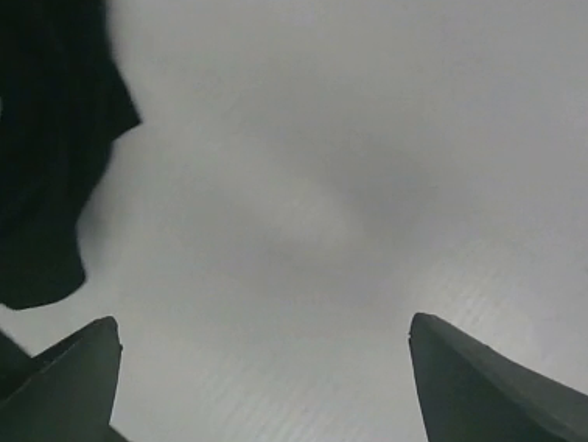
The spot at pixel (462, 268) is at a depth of 31 centimetres.
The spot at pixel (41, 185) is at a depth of 28 centimetres.
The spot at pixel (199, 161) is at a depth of 32 centimetres.
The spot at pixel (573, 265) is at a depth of 30 centimetres.
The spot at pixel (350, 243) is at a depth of 31 centimetres.
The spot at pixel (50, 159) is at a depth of 28 centimetres.
